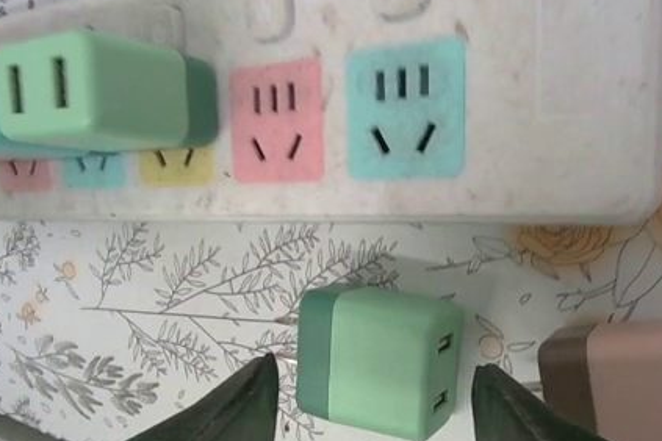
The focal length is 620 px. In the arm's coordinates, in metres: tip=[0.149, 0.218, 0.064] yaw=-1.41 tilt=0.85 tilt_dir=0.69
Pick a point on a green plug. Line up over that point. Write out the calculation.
Green plug: pixel (379, 362)
Where the gripper would land: (426, 352)
Gap right in the image ≈ -0.014 m
Gap up in the image ≈ -0.004 m
Image right, in the arm's axes = (cos(yaw), sin(yaw)) = (cos(-1.41), sin(-1.41)) = (0.160, -0.987)
Image up, in the arm's axes = (-sin(yaw), cos(yaw)) = (0.987, 0.160)
Move = gap right × image right + gap up × image up = -0.014 × (0.160, -0.987) + (-0.004) × (0.987, 0.160) = (-0.006, 0.013) m
New position = tip + move = (0.149, 0.218) + (-0.006, 0.013) = (0.143, 0.231) m
Length of the move = √((-0.006)² + 0.013²) = 0.014 m
Already lined up (within 0.02 m)? 0.014 < 0.02, so yes
